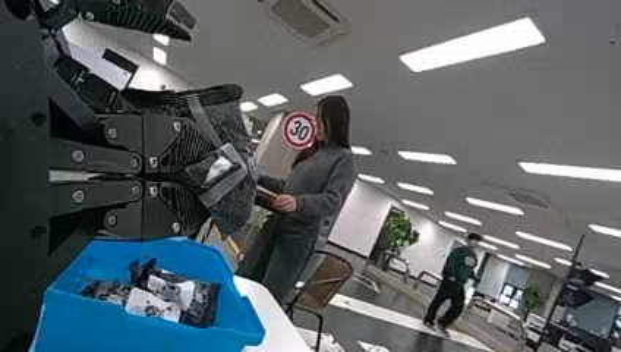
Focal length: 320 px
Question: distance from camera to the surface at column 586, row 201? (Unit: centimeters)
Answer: 416.1 centimeters.

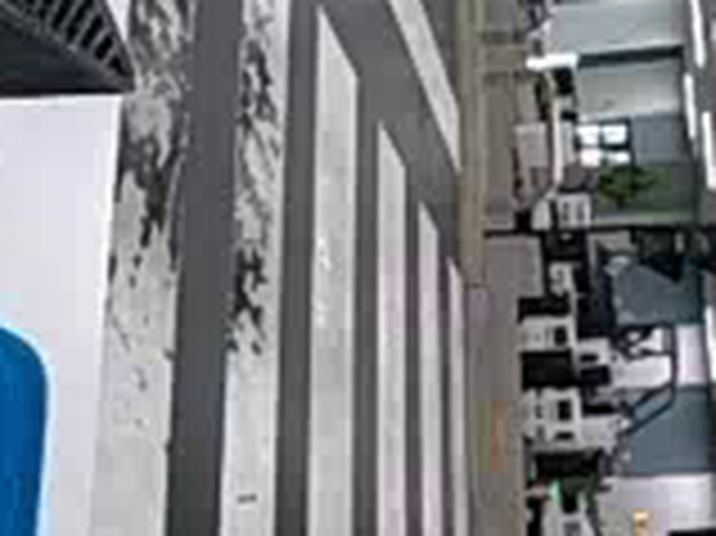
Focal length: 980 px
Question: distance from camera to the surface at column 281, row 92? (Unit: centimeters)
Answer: 349.8 centimeters.

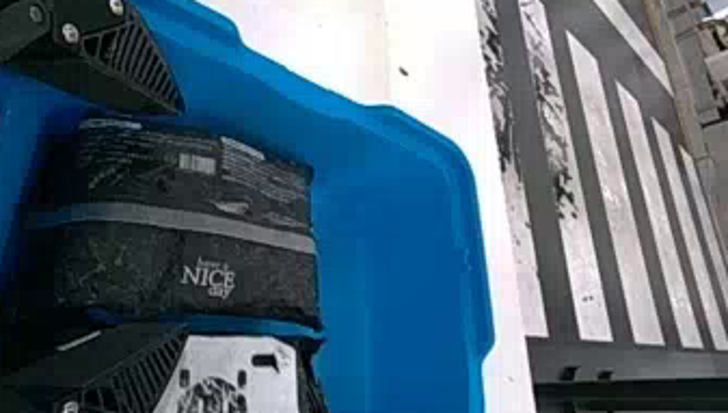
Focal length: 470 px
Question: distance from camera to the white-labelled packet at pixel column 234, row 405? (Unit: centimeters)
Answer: 17.1 centimeters.

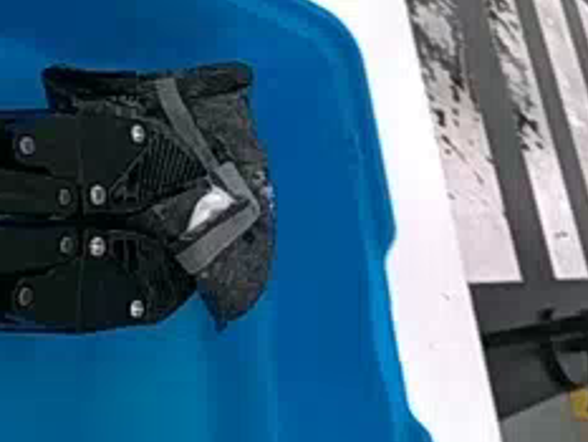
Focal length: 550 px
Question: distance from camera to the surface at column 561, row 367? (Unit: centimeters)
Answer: 199.0 centimeters.

